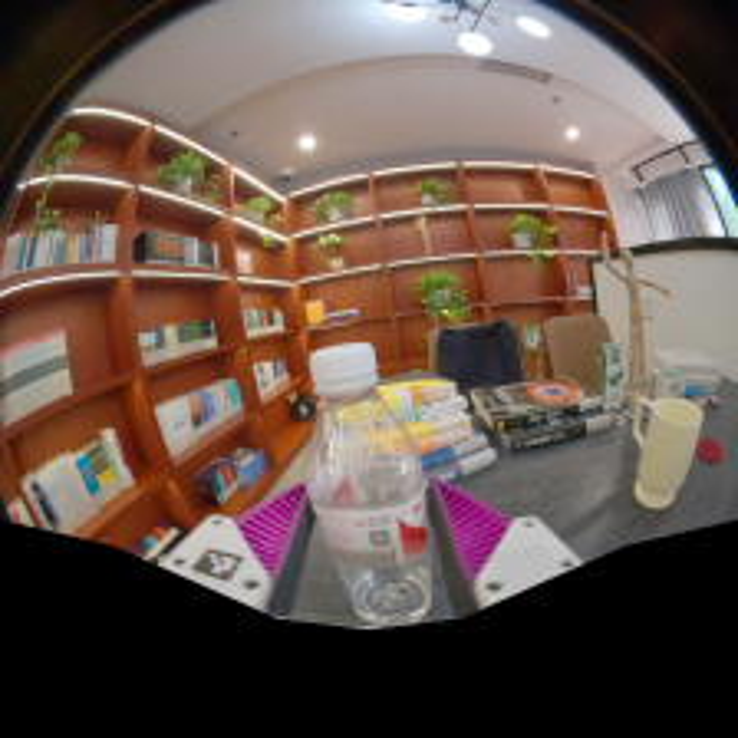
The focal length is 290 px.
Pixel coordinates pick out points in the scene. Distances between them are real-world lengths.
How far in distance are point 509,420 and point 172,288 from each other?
1.79 m

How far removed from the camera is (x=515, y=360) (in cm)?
95.7

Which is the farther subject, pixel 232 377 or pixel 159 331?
pixel 232 377

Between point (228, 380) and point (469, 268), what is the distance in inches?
81.45

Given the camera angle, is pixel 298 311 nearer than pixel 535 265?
No

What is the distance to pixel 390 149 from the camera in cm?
192.9

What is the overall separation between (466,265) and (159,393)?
2.44 m

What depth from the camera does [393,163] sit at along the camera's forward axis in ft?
6.83

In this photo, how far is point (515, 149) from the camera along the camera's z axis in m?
1.77

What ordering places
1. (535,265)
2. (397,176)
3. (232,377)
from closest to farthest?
(232,377) → (535,265) → (397,176)

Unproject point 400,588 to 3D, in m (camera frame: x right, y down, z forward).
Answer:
(0.018, 0.129, 0.131)

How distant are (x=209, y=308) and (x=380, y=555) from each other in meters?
1.99

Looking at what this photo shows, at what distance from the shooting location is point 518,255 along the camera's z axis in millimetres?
2111

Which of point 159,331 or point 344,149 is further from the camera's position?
point 344,149

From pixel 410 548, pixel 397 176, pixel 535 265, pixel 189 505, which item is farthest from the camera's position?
pixel 397 176

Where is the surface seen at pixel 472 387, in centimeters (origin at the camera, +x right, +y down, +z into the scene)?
(38.1, 7.1, 102.6)

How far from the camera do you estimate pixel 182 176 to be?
1016 mm

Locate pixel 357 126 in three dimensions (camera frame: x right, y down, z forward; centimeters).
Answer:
(-9.4, -177.9, 155.3)

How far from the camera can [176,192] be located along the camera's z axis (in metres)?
1.04

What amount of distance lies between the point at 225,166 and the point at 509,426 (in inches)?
88.97

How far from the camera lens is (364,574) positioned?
12.8cm

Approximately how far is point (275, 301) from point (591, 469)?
8.576ft

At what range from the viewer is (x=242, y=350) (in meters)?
1.71
